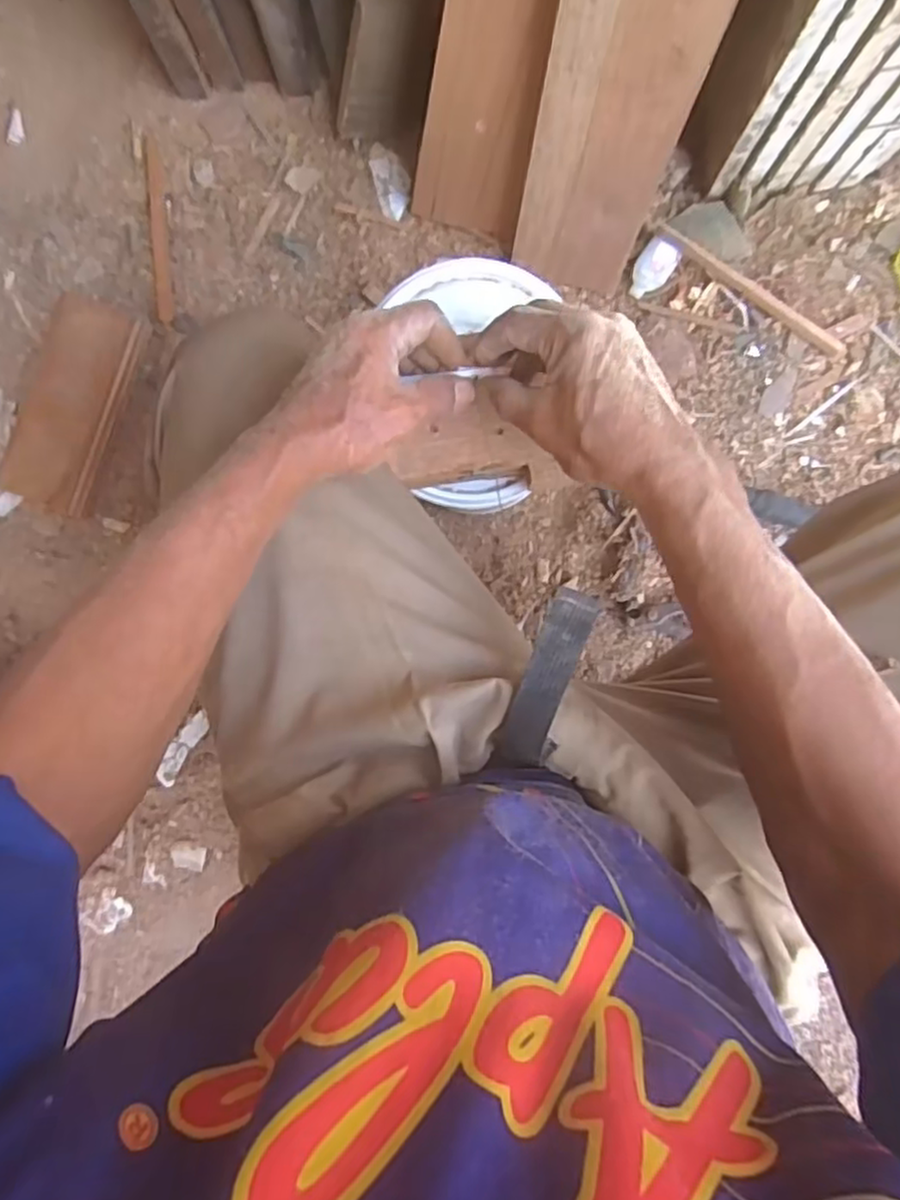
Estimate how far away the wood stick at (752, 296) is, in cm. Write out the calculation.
Opposite edges: (655, 226), (842, 355)
Actual span ≈ 22.2 cm
Span in the image = √((842 − 655)² + (355 − 226)²) = 227 px
Focal length ≈ 690 px
Distance from the camera = focal length × actual span / span in the image = 690 × 22.2 / 227 = 67.5 cm
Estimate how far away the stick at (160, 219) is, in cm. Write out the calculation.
Opposite edges: (151, 137), (166, 326)
Actual span ≈ 19.5 cm
Span in the image = √((166 − 151)² + (326 − 137)²) = 190 px
Distance from the camera = focal length × actual span / span in the image = 690 × 19.5 / 190 = 70.8 cm
